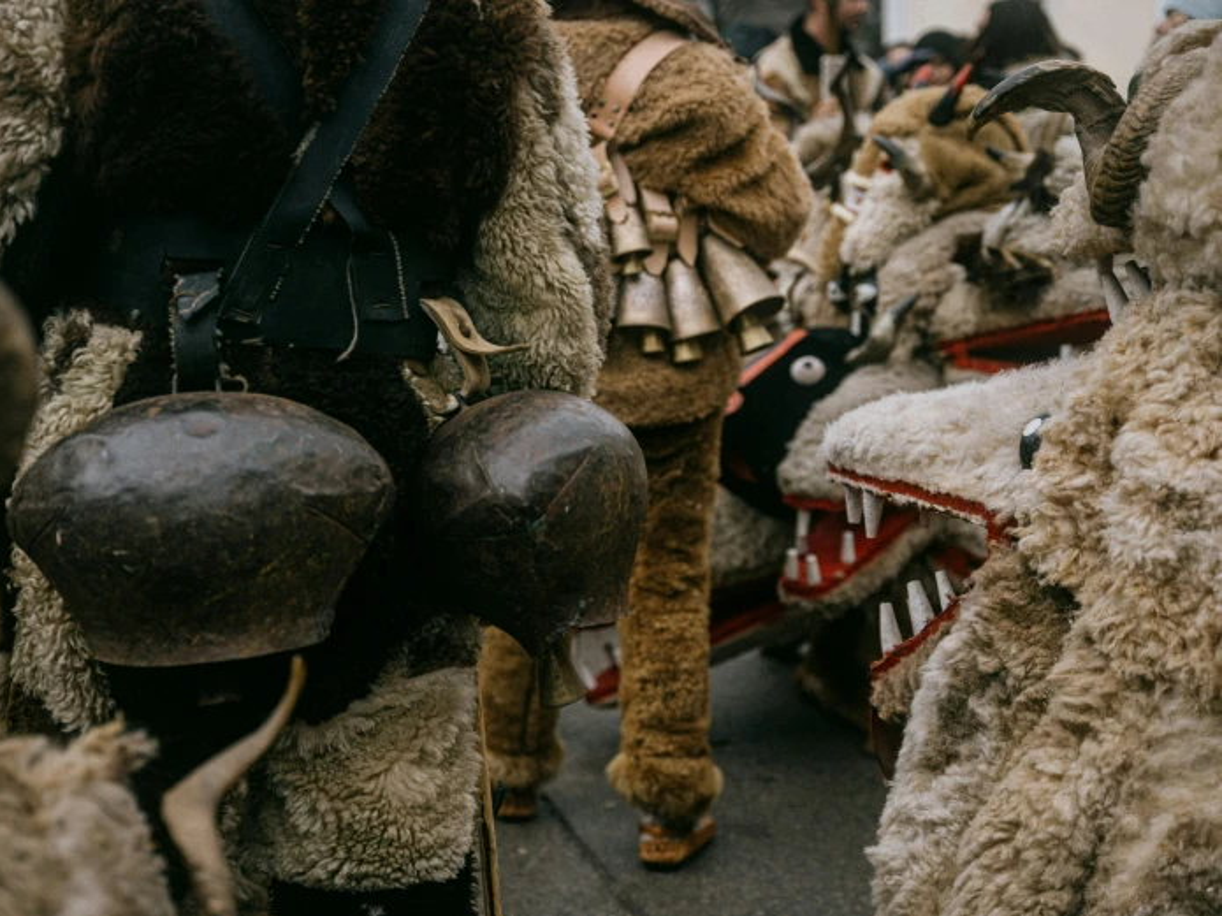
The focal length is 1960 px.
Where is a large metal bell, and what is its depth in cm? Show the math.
Position in the image: (203, 526)
Edges: (16, 544), (392, 501)
Apparent size = √((392 − 16)² + (544 − 501)²) = 378 px
True size ≈ 38.6 cm
Depth = focal length × true size ÷ apparent size = 1960 × 38.6 ÷ 378 = 200.1 cm
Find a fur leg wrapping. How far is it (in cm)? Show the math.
Position in the image: (670, 632)
Edges: (663, 821), (681, 424)
Apparent size = √((681 − 663)² + (821 − 424)²) = 397 px
True size ≈ 63.9 cm
Depth = focal length × true size ÷ apparent size = 1960 × 63.9 ÷ 397 = 315.5 cm
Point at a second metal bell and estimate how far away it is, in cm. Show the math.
Position in the image: (690, 312)
Edges: (684, 262), (693, 361)
Apparent size = √((693 − 684)² + (361 − 262)²) = 99 px
True size ≈ 15.5 cm
Depth = focal length × true size ÷ apparent size = 1960 × 15.5 ÷ 99 = 306.9 cm
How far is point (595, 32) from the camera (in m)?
3.02
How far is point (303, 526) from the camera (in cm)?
201.6
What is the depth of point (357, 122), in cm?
217.7
